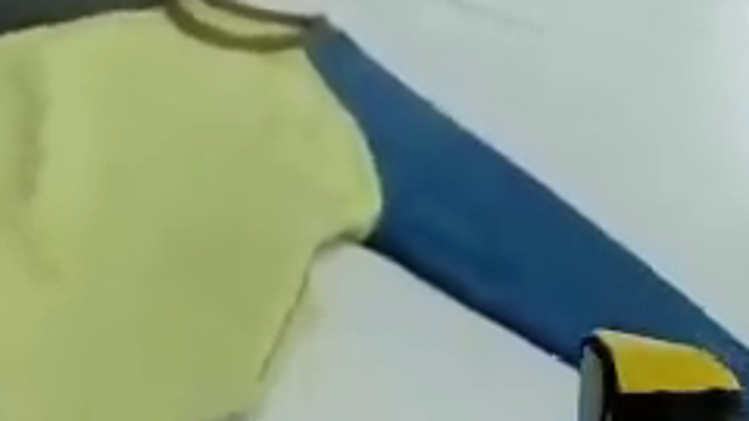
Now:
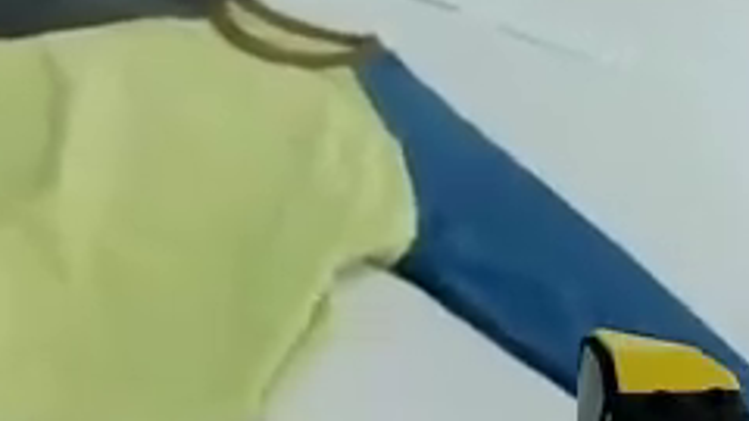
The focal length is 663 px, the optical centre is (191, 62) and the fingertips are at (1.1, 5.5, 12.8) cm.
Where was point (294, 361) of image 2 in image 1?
[284, 340]
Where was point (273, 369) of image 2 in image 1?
[267, 351]
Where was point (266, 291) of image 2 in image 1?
[251, 276]
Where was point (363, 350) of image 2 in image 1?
[348, 325]
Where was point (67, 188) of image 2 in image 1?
[48, 192]
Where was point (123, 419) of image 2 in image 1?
[136, 412]
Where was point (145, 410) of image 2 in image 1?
[155, 402]
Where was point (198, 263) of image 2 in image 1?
[182, 254]
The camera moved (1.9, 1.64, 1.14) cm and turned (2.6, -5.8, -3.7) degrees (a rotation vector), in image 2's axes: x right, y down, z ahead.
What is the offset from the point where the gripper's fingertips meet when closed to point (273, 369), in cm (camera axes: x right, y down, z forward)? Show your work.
Same point in image 1: (267, 351)
Lens distortion: large, but it mostly cancels out here
Corrected for the turn = (267, 351) rotated by (-2.6, 5.8, 3.7) degrees = (318, 399)
Disparity in x = 318 - 273 = 45 px
Pixels from centre = 318 - 191 = 127 px
Depth = (focal length * move right - pixels from centre * move ahead) / disparity = (663 * 1.9 - 127 * 1.14) / 45 = (1259.7 - 144.78) / 45 = 1114.92 / 45 = 24.8 cm
Right of the camera ≈ 3.3 cm
Down from the camera ≈ 12.5 cm
Offset = (right, down, depth) - fingertips = (3.3, 12.5, 24.8) - (1.1, 5.5, 12.8) = (2.2, 7.0, 12.0) cm
Between the fingers? no
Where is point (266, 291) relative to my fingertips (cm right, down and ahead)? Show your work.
Same point in image 1: (251, 276)
Lens distortion: small
Corrected for the turn = (251, 276) rotated by (-2.6, 5.8, 3.7) degrees = (306, 319)
Disparity in x = 306 - 266 = 40 px
Pixels from centre = 306 - 191 = 115 px
Depth = (focal length * move right - pixels from centre * move ahead) / disparity = (663 * 1.9 - 115 * 1.14) / 40 = (1259.7 - 131.1) / 40 = 1128.6 / 40 = 28.2 cm
Right of the camera ≈ 3.3 cm
Down from the camera ≈ 10.2 cm
Offset = (right, down, depth) - fingertips = (3.3, 10.2, 28.2) - (1.1, 5.5, 12.8) = (2.2, 4.7, 15.4) cm
Between the fingers? no
